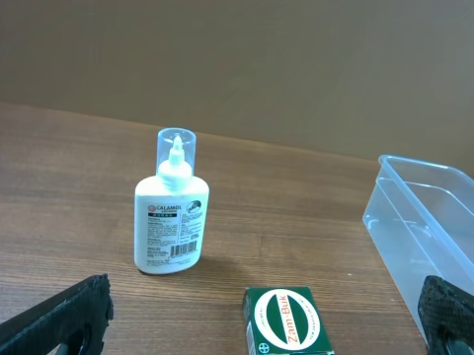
Which side edge of the image, left or right, would the container located at (x=428, y=245) reach first if pushed sideways along the shortest route out?
Right.
To get the container located at (x=428, y=245) out of the picture by the longest sideways route, do I slide it left or right?
Left.
